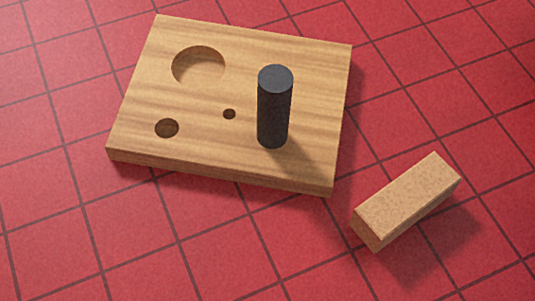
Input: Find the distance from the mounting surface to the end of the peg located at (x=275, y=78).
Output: 5 centimeters
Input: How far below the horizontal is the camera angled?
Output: 60°
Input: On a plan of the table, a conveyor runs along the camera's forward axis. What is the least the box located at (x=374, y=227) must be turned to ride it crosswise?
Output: 37°
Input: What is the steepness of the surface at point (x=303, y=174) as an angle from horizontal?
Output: 0°
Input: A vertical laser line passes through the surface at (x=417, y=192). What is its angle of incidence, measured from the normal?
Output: 0°
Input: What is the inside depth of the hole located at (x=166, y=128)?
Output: 1 centimeter
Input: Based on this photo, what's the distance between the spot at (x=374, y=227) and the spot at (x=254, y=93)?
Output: 10 centimeters
